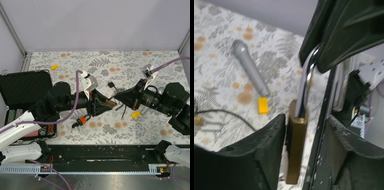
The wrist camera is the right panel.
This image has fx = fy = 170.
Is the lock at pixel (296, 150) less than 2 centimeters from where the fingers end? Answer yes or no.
no
